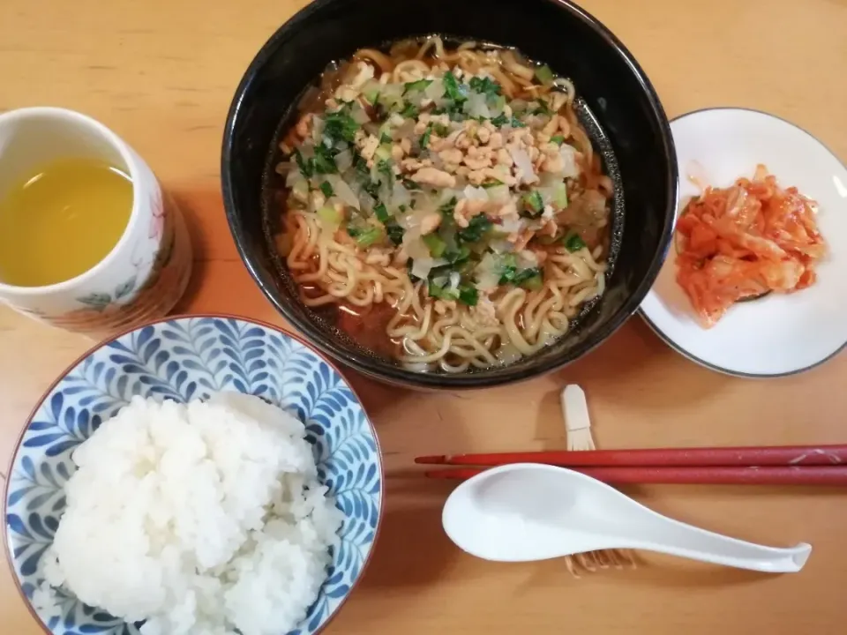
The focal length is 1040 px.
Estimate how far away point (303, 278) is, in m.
0.48
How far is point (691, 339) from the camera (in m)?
0.49
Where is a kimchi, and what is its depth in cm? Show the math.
Position in the image: (746, 244)
Endpoints: (678, 281), (815, 205)
Size in the image = √((815 - 678)² + (281 - 205)²) = 157 px
Physical size ≈ 7.7 cm
Depth = focal length × physical size / size in the image = 1040 × 7.7 / 157 = 51.0 cm
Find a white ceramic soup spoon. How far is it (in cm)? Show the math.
Position in the image: (582, 521)
Endpoints: (447, 500), (807, 556)
Size in the image = √((807 - 447)² + (556 - 500)²) = 364 px
Physical size ≈ 16.0 cm
Depth = focal length × physical size / size in the image = 1040 × 16.0 / 364 = 45.7 cm
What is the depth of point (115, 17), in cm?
51.7
